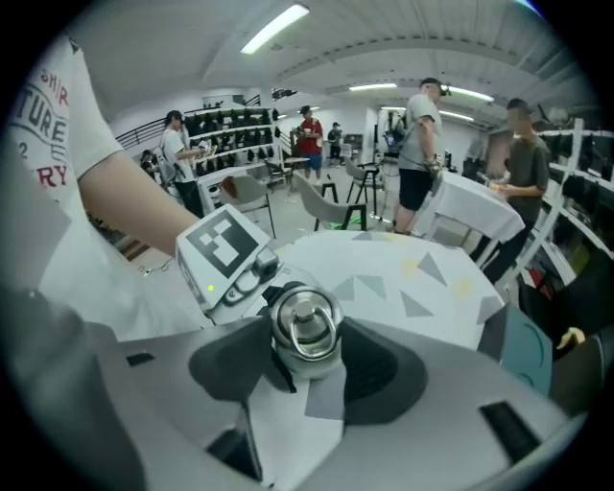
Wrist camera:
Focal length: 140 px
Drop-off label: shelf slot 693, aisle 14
For this image, determine the depth of point (x=336, y=211). It's roughly 0.79 metres from the lens.
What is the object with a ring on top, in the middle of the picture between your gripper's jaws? A metal bottle lid
What's the distance to the brushed steel lid at (x=305, y=324) from the camera position? Looks like 0.10 metres.
is the camera less than 0.14 metres away from point (x=318, y=268) No
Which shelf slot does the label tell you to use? Slot 693
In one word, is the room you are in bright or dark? Bright
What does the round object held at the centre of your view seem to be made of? Shiny metal
